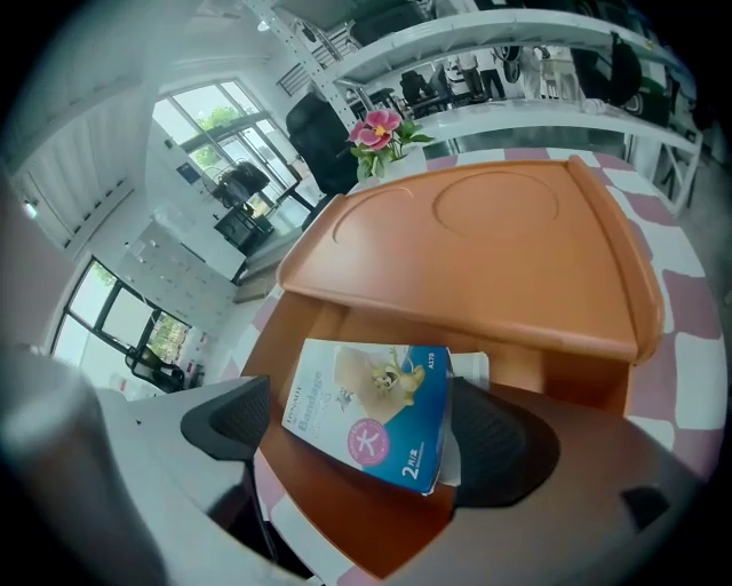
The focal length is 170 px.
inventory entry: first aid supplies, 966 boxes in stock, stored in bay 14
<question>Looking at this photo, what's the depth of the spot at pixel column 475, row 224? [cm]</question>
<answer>about 8.7cm</answer>
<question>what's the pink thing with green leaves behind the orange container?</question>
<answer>a flower</answer>
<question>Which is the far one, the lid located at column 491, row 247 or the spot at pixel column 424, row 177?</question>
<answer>the spot at pixel column 424, row 177</answer>
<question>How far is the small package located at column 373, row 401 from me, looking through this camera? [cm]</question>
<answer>about 10.8cm</answer>
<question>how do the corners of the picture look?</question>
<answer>they're dark, with the black edge you get from a very wide lens.</answer>
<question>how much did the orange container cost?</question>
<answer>can't tell from the photo</answer>
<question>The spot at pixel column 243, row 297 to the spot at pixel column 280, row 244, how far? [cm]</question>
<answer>about 94.4cm</answer>
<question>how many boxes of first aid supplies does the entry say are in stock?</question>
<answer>the entry says there are 966 boxes in stock.</answer>
